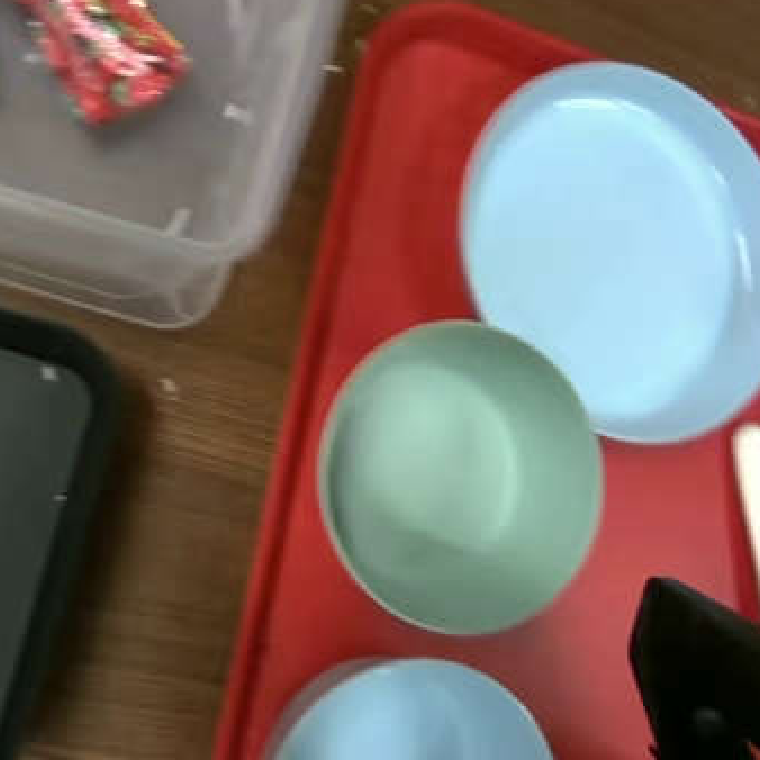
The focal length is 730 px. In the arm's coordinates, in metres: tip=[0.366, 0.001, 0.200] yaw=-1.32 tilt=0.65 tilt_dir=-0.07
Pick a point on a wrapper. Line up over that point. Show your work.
Wrapper: pixel (93, 32)
Spot straight below the gripper: (158, 514)
Offset right in the picture ≈ -0.035 m
Offset up in the picture ≈ 0.196 m
Picture right, in the arm's axes = (cos(yaw), sin(yaw)) = (cos(-1.32), sin(-1.32)) = (0.248, -0.969)
Picture up, in the arm's axes = (-sin(yaw), cos(yaw)) = (0.969, 0.248)
Move = offset right × picture right + offset up × picture up = -0.035 × (0.248, -0.969) + 0.196 × (0.969, 0.248) = (0.181, 0.083) m
Goal = tip + move = (0.366, 0.001) + (0.181, 0.083) = (0.547, 0.084) m
Length of the move = √(0.181² + 0.083²) = 0.199 m
Already lined up (within 0.02 m)? 0.199 ≥ 0.02, so no
